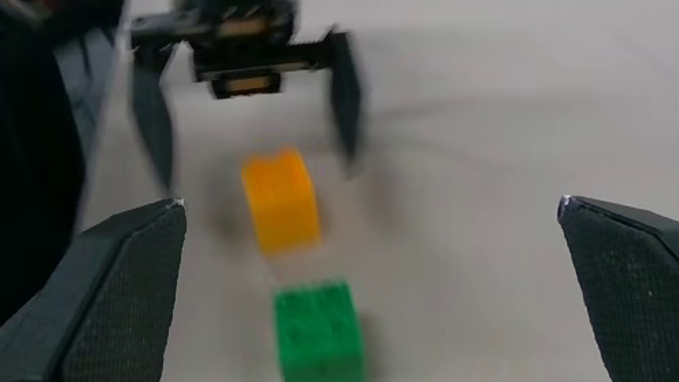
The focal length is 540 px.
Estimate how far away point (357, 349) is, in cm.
18.5
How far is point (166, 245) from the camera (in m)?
0.09
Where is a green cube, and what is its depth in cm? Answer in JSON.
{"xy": [321, 341], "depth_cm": 18.7}
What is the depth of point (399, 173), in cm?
30.2
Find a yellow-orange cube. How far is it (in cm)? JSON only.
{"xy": [280, 199], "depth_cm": 24.8}
